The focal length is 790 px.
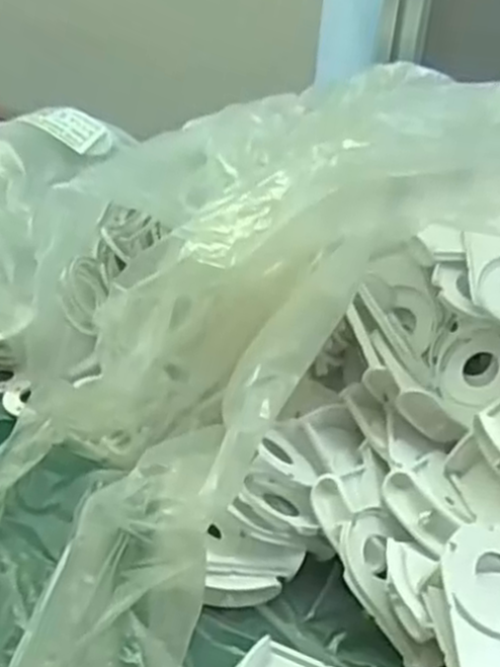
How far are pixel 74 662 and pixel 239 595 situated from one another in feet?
0.342

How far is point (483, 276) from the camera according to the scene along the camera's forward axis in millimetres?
492

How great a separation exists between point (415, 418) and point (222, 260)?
5.69 inches

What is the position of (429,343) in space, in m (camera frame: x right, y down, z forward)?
(0.118, 0.007, 0.530)

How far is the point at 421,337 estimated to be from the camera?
53.4 centimetres

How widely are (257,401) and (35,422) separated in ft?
0.512

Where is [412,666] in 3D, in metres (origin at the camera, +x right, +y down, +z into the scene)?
(0.082, 0.168, 0.395)

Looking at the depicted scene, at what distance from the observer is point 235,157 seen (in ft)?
1.715

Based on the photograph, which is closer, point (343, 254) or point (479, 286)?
point (343, 254)

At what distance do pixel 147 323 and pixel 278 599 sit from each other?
0.174 metres

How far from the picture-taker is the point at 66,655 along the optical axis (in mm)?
350

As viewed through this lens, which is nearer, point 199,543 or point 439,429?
point 199,543

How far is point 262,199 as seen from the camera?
1.426ft

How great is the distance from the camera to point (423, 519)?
0.408 metres

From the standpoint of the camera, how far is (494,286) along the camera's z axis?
0.491 meters

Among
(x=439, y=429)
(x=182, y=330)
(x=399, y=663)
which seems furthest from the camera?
(x=182, y=330)

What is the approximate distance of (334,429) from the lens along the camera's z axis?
493 millimetres

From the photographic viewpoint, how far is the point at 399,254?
1.776 ft

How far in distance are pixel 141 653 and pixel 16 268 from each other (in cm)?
31.7

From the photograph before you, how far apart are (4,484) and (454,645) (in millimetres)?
267

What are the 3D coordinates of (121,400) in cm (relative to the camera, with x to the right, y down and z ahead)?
(-7.7, 4.0, 47.1)

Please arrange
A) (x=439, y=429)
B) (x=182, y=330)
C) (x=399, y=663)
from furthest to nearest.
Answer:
1. (x=182, y=330)
2. (x=439, y=429)
3. (x=399, y=663)

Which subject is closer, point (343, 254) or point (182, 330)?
point (343, 254)
